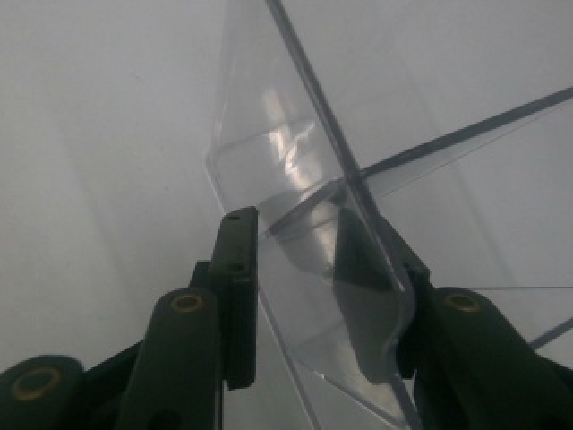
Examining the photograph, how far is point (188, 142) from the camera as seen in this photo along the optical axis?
0.497 ft

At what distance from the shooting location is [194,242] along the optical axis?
5.68 inches

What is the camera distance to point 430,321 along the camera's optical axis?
70 mm

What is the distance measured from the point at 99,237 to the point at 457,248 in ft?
0.481

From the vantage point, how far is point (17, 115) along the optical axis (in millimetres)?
135

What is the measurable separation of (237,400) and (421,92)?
6.14 inches

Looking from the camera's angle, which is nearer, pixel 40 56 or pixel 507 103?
pixel 40 56

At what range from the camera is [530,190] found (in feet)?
0.634

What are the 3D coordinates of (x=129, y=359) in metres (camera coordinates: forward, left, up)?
(0.060, 0.025, -0.023)

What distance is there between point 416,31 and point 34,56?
0.170 m

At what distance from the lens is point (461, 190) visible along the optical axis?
18.1cm

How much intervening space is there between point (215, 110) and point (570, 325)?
183mm

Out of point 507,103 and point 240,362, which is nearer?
point 240,362

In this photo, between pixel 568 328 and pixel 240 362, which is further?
pixel 568 328

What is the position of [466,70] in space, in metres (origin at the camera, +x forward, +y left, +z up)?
(0.197, -0.088, 0.071)

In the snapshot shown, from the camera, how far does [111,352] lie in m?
0.129

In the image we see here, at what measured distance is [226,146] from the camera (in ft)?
0.523
